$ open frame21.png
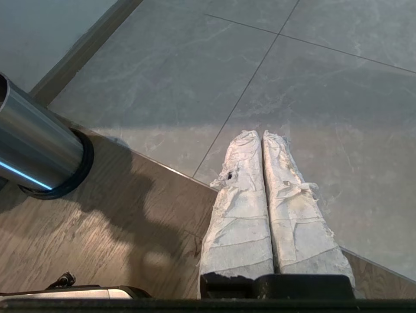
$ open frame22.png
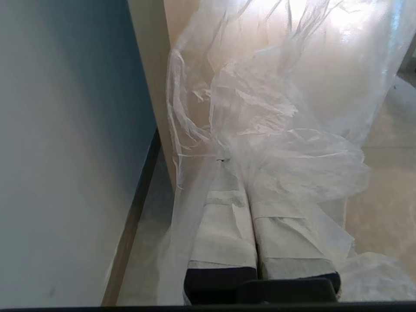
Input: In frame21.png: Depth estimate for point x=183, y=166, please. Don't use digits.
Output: Eighty-one centimetres.
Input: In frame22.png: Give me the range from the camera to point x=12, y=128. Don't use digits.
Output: Forty centimetres.
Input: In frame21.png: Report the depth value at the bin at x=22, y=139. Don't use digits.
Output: Sixty-six centimetres.
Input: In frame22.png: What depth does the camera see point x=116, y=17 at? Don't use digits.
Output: Seventy-four centimetres.
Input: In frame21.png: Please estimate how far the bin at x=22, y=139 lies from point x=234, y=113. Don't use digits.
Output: Fifty-four centimetres.
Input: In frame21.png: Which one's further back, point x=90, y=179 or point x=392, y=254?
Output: Point x=90, y=179.
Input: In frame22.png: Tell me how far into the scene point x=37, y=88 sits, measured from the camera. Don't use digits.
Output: Forty-five centimetres.
